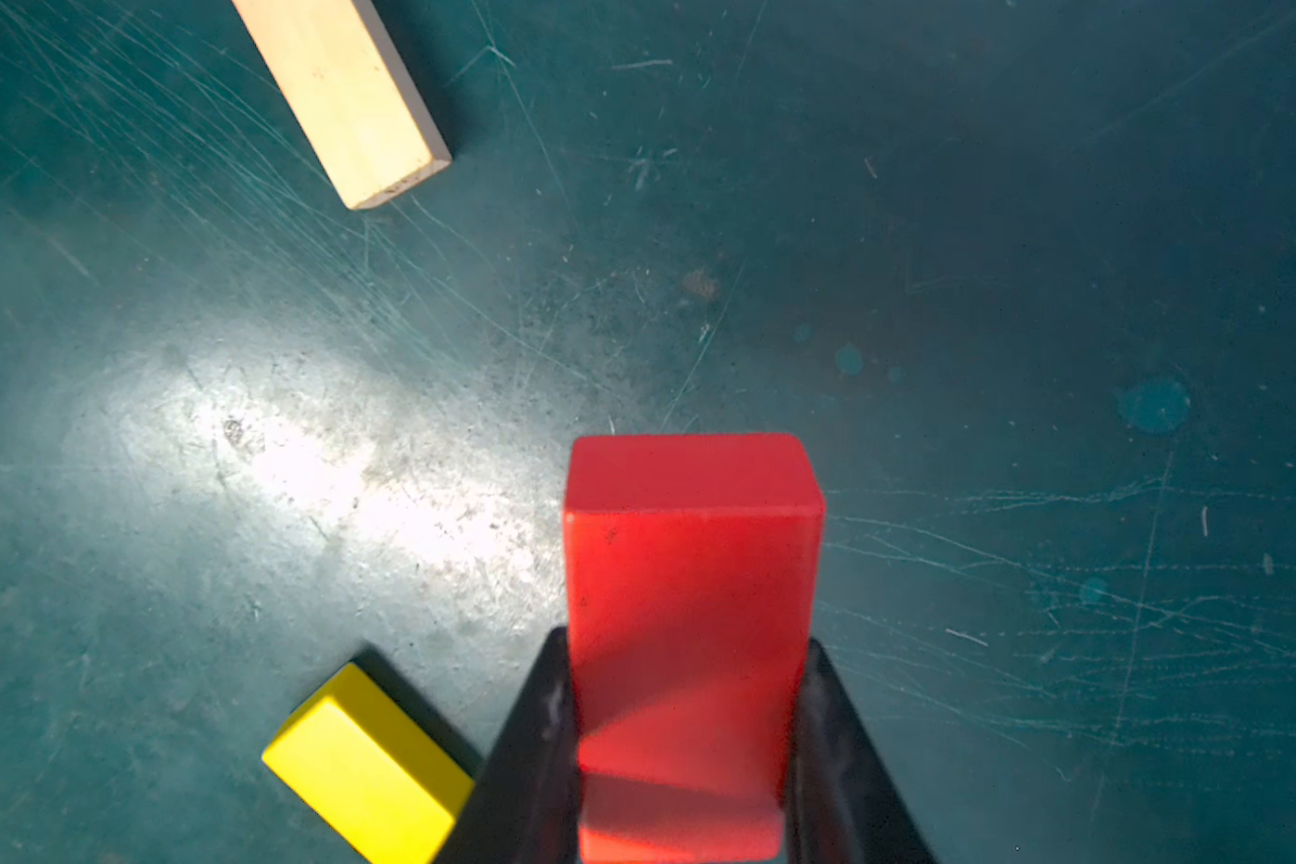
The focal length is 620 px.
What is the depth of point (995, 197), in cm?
16.4
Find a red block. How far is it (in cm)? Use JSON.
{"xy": [690, 515], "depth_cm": 7.1}
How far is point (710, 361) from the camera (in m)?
0.171
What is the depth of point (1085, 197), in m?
0.164
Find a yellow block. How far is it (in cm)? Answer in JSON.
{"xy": [356, 759], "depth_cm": 17.6}
